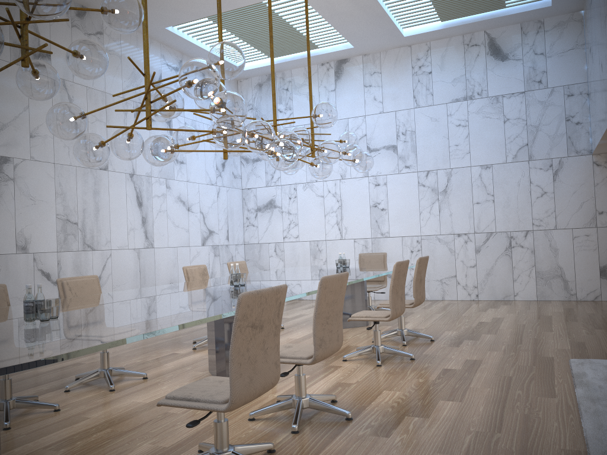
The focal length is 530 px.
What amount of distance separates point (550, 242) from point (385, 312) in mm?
5216

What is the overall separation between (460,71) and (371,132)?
200cm

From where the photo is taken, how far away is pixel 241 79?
11.9 meters

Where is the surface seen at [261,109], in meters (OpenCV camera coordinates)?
(-0.93, -2.64, 11.73)

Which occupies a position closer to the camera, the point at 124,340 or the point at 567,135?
the point at 124,340

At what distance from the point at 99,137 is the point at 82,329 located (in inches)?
83.7

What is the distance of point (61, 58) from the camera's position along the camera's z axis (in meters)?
7.61

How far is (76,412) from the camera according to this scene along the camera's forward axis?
13.2 ft

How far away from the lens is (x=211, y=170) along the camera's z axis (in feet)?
35.8

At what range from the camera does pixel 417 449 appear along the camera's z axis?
3.03 metres

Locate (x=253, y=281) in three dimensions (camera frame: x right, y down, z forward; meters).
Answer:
(-0.54, 0.57, 5.62)

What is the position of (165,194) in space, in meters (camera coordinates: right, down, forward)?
(-2.50, -0.60, 9.53)

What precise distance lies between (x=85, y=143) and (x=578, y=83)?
834 cm

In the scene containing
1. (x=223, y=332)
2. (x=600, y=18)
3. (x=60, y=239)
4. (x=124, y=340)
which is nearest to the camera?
(x=124, y=340)

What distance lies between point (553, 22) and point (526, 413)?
8040 millimetres

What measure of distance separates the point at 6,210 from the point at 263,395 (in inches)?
178

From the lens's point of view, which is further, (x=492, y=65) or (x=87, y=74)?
(x=492, y=65)

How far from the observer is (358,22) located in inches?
359

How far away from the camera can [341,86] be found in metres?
10.9

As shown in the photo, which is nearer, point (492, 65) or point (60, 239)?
point (60, 239)

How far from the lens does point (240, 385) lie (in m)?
2.56

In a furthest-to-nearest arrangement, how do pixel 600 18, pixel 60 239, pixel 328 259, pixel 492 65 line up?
pixel 328 259
pixel 492 65
pixel 60 239
pixel 600 18

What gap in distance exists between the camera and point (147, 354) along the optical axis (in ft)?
20.1
